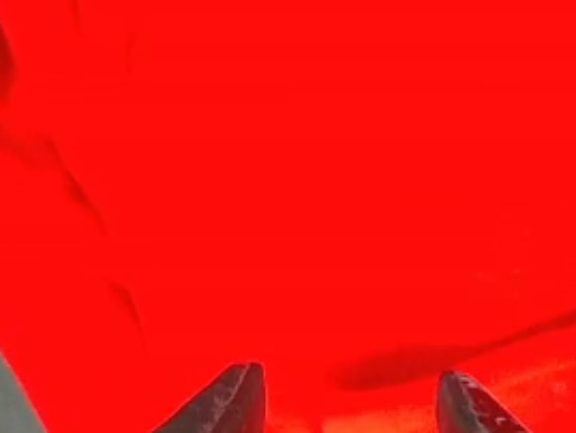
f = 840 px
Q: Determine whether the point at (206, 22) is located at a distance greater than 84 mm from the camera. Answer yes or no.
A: yes
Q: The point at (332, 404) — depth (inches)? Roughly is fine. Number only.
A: 8
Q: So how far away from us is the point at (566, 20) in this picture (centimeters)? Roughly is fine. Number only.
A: 16
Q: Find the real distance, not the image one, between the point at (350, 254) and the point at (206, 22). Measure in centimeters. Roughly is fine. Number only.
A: 6
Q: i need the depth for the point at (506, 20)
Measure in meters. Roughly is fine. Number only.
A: 0.16
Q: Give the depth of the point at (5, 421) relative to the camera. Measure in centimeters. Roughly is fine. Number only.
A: 22
